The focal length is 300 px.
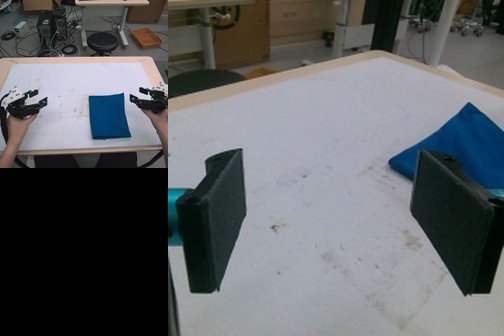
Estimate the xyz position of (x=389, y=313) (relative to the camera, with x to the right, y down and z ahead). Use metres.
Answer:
(0.036, 0.098, 0.210)

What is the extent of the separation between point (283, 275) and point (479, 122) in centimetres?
33.2

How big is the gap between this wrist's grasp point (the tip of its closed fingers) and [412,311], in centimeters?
15.0

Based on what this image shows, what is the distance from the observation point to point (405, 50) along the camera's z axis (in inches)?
103.60

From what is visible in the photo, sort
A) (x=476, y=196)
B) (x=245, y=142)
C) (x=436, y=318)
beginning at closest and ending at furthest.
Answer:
(x=476, y=196), (x=436, y=318), (x=245, y=142)

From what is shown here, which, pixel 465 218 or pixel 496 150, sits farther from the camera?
pixel 496 150

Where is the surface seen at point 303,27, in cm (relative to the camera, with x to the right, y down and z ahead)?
(-31.9, -134.2, 287.4)

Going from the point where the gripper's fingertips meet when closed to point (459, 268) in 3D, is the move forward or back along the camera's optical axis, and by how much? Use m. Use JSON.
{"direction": "back", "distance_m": 0.026}

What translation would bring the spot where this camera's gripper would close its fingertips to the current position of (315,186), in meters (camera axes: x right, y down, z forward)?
(-0.018, 0.017, 0.191)

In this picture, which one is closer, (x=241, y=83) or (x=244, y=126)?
(x=244, y=126)

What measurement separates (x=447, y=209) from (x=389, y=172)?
247mm

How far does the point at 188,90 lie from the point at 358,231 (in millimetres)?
925

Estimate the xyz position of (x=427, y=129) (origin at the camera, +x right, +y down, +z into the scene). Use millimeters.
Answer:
(123, -53, 431)

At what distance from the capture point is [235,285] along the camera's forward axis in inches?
8.16

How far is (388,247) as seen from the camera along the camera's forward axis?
0.255 metres

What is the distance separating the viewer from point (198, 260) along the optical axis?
7.4 cm

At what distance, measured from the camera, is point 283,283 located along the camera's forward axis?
21.4 centimetres

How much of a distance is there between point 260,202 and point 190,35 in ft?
5.822

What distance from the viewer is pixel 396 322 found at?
0.205 meters

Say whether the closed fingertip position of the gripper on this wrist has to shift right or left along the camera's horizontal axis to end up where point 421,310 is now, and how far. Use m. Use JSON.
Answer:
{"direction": "right", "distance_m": 0.061}

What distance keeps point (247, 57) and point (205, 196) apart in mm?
2494

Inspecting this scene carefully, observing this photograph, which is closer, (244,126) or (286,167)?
(286,167)

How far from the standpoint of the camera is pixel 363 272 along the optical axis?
0.232 metres

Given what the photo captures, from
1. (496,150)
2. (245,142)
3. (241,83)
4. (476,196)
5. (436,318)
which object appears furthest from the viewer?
(241,83)

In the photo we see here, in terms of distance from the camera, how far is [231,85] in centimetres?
47.2

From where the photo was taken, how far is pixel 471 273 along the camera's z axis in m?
0.081

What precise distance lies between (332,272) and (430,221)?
0.472 feet
